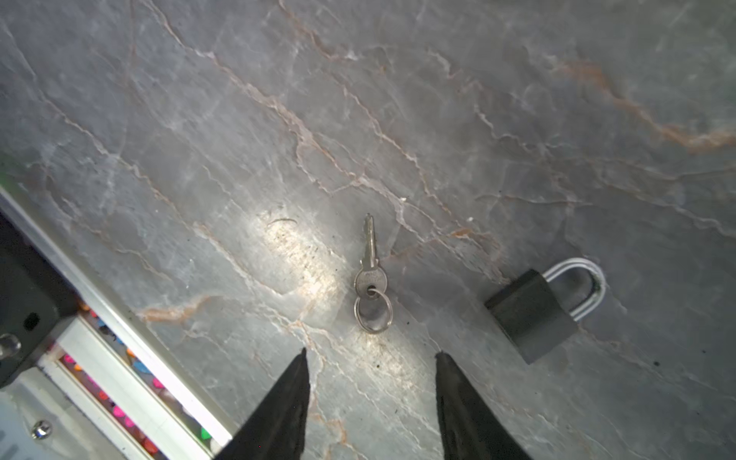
**How far is it from the black padlock seen at [529, 314] over to the loose silver key seen at [370, 263] in cm?**
About 7.6 cm.

**Please report the distance between the lens and the loose silver key seen at [370, 263]. (Unit: cm)**
About 13.1 cm.

**7.9 cm: is the black padlock seen at [529, 314] farther than that from the camera? (Y/N)**
Y.

**Estimate how far from the lens pixel [478, 143] is. (Unit: cm)**
About 12.3 cm.

**Report the depth value at pixel [133, 144]. (Unit: cm)**
About 13.3 cm.

